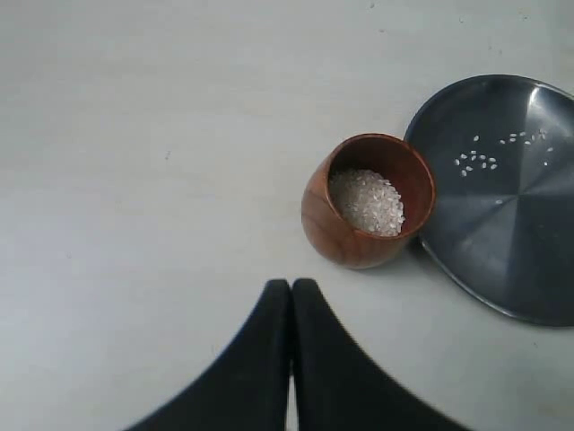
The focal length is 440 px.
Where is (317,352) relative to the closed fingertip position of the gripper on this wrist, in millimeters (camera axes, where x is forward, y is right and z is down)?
(-40, 4, -4)

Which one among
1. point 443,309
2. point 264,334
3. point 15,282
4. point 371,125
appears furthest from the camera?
point 371,125

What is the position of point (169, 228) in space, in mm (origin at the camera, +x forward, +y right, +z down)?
(304, -80, 23)

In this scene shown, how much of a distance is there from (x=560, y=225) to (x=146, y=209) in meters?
0.310

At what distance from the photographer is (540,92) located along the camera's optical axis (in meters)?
0.376

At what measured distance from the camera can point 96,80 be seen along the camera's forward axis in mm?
338

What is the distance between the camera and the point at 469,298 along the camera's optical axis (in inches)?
12.43

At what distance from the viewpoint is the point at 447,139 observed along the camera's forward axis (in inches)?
14.08

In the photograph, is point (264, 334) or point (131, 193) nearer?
point (264, 334)

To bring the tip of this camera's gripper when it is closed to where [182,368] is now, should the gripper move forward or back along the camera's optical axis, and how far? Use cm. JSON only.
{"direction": "forward", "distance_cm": 15.4}

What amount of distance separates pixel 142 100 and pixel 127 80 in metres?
0.021

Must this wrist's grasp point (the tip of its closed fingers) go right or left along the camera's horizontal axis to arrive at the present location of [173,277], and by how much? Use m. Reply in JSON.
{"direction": "left", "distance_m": 0.076}

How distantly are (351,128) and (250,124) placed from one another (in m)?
0.081

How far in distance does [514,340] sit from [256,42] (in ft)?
0.984

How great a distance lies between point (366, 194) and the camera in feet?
0.970

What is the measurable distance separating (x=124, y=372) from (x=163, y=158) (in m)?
0.144

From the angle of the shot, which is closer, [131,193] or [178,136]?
[131,193]

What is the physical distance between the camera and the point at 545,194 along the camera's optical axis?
353mm

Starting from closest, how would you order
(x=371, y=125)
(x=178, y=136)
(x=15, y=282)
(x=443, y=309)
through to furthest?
(x=15, y=282) → (x=443, y=309) → (x=178, y=136) → (x=371, y=125)

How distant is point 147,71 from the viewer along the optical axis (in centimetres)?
34.8

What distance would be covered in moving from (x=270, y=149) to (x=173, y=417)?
0.285 m

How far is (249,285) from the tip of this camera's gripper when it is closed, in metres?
0.182

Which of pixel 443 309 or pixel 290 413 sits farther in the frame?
pixel 443 309

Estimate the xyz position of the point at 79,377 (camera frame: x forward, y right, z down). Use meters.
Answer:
(0.264, -0.122, 0.108)

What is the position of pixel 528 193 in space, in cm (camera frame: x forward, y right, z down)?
(35.2, 19.2, -0.2)

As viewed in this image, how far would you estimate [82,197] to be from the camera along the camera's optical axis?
30.4cm

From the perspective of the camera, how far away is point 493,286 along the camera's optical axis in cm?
31.6
